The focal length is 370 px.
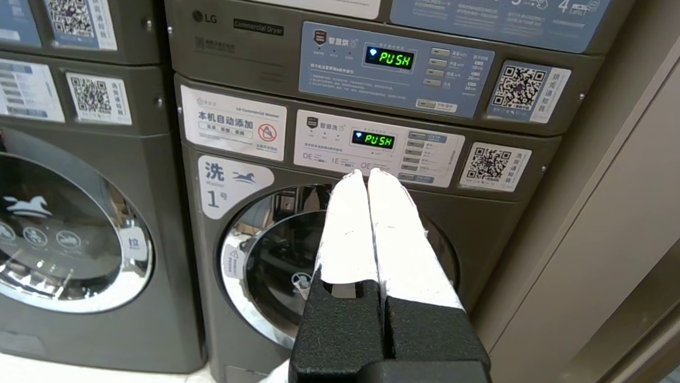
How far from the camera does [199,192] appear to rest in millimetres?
754

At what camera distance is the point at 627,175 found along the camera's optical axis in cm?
63.5

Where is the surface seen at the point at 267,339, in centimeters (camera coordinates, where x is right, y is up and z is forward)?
(-19.4, -39.8, 99.7)

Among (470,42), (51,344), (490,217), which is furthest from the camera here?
(51,344)

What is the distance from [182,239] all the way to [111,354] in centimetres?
55.1

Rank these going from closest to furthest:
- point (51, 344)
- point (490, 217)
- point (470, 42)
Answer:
point (470, 42) < point (490, 217) < point (51, 344)

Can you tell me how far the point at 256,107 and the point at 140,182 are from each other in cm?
33.7

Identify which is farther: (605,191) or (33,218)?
(33,218)

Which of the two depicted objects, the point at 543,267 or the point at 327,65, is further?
the point at 543,267

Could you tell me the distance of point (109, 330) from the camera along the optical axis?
3.464 ft

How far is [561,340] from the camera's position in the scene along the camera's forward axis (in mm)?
856

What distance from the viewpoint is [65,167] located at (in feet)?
2.491

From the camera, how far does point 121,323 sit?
1037mm

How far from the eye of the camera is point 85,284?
958 millimetres

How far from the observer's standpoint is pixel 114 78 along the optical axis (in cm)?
64.9

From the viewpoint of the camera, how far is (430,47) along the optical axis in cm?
54.8

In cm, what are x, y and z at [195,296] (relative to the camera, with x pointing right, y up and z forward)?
(-40.2, -29.3, 102.9)

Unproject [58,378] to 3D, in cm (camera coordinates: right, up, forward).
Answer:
(-88.0, -58.5, 114.4)

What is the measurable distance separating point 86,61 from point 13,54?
0.382 ft

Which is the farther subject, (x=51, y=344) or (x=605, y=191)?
(x=51, y=344)

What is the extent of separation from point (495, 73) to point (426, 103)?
108 mm

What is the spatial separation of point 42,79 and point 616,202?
1033 millimetres

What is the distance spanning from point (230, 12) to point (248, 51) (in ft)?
0.189
